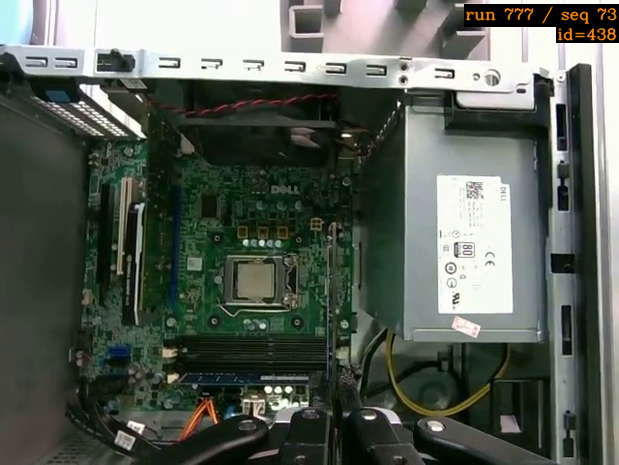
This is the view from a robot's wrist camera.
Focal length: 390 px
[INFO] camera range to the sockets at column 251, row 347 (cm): 34
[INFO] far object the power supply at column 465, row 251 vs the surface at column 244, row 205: surface at column 244, row 205
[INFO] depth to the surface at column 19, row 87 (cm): 24
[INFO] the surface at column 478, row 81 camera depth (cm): 21
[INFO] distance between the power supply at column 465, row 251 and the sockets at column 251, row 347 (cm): 21
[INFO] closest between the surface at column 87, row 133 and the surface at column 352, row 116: surface at column 352, row 116
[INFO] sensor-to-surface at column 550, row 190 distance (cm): 21
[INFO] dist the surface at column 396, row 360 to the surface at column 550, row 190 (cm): 21
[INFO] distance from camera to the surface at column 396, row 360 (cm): 36
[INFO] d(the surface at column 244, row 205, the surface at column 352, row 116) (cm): 14
